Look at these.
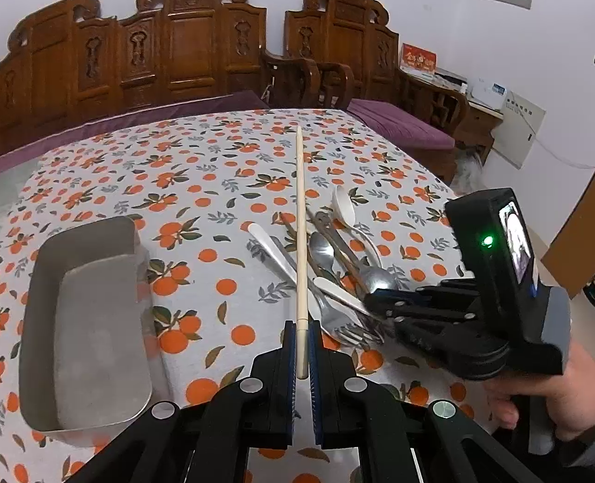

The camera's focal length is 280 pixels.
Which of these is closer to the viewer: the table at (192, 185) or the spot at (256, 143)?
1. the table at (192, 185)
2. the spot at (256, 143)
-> 1.
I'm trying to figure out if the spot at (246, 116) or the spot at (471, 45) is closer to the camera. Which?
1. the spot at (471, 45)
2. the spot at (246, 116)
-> 2.
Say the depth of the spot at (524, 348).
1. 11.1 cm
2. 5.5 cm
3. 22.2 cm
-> 1.
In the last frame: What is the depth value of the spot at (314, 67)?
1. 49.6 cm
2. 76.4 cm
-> 2.
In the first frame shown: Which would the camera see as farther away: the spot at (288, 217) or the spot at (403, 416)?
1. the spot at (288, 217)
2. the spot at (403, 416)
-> 1.
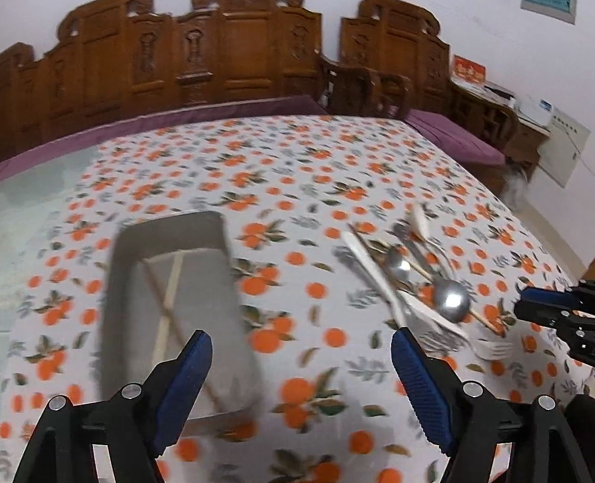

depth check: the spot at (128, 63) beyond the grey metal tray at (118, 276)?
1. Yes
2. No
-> 1.
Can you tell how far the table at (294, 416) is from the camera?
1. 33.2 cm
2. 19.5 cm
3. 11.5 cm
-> 2.
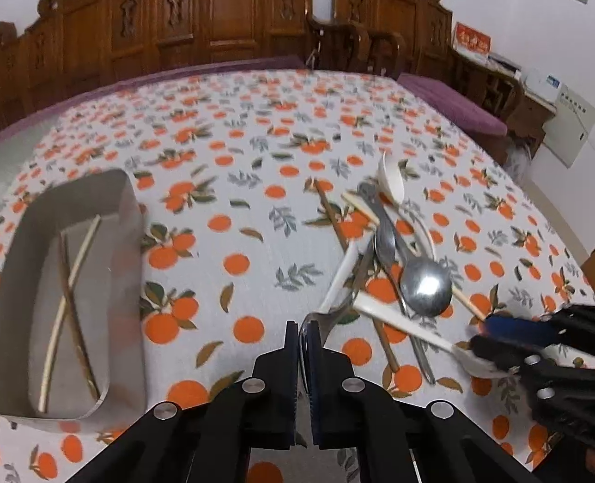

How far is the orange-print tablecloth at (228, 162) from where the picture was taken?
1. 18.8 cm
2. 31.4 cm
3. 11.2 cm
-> 2.
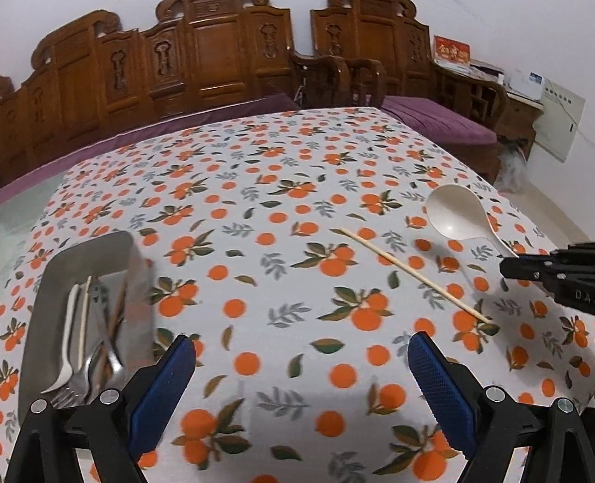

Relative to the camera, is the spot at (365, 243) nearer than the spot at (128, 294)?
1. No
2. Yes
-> 1.
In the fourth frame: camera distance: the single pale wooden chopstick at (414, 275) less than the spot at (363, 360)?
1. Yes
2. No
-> 2.
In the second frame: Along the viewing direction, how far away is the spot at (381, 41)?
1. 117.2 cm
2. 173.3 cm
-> 1.
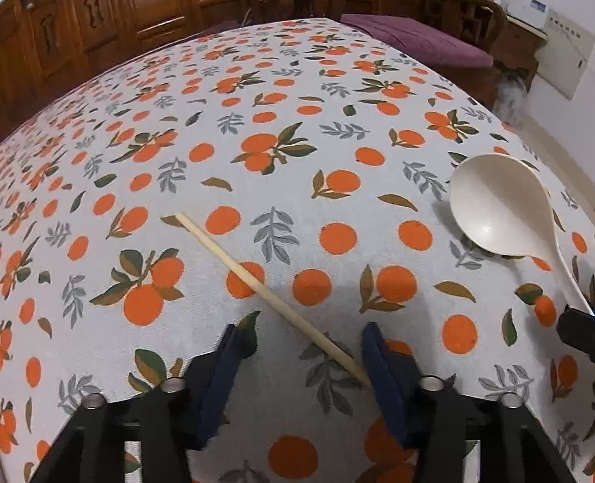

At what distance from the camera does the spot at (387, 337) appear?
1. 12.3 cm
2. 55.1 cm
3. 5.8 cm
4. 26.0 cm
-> 1.
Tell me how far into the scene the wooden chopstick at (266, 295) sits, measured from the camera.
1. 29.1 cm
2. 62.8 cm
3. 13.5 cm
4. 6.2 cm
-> 3.
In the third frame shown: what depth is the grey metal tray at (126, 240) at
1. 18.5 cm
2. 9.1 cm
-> 1.
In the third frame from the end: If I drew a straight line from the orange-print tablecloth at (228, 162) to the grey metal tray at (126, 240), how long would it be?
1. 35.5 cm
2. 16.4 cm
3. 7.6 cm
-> 2.
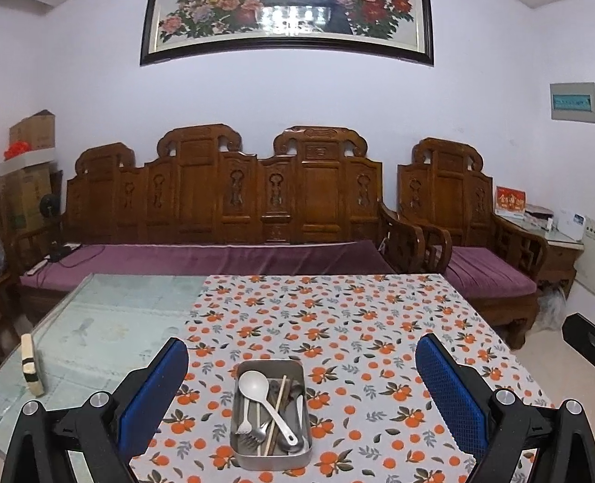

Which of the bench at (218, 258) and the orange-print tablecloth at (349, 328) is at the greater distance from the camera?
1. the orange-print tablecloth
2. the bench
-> 2.
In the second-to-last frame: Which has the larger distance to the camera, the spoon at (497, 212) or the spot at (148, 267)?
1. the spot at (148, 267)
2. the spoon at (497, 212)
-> 1.
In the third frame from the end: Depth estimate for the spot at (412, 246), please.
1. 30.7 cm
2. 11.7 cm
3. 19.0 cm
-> 1.
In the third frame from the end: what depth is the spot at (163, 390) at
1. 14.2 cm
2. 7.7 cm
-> 2.
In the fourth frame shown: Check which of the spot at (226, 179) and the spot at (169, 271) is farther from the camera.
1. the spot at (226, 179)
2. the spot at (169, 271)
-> 1.
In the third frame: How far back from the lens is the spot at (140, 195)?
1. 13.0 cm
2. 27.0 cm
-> 2.
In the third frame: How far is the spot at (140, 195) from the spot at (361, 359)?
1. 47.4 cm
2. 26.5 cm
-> 2.
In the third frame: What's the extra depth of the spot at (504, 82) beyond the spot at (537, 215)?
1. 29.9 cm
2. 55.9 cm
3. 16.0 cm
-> 2.
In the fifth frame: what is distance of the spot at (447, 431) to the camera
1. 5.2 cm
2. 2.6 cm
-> 1.
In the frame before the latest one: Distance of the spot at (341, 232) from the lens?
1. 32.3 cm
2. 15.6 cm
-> 2.
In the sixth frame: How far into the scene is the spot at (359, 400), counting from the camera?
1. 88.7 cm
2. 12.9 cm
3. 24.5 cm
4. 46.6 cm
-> 4.
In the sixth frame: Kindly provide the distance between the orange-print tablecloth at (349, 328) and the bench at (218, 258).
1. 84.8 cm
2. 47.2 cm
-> 1.
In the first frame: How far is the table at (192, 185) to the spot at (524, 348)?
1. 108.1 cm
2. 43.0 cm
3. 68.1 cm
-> 2.
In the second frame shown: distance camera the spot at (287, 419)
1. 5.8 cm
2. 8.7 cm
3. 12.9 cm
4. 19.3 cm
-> 4.
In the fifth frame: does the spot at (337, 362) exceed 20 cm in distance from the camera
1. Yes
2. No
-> 2.
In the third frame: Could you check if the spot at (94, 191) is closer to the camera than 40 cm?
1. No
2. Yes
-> 2.
